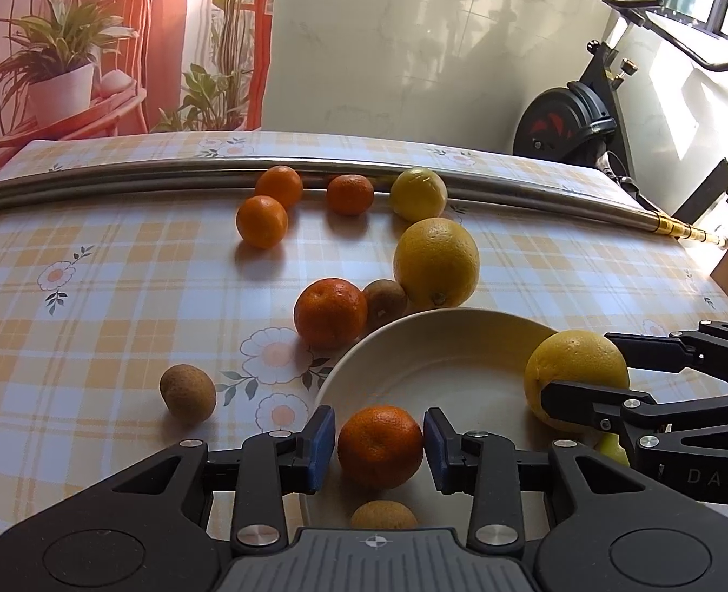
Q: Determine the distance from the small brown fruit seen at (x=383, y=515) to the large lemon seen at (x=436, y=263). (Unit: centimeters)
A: about 14.1 cm
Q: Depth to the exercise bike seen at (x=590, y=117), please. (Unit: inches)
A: about 39.7 in
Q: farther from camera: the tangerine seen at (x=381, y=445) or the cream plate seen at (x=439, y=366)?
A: the cream plate
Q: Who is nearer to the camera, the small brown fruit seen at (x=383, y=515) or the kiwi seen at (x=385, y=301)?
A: the small brown fruit
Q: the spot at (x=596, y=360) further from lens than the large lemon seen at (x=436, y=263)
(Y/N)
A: N
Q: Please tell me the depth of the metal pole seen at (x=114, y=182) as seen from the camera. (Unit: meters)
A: about 0.292 m
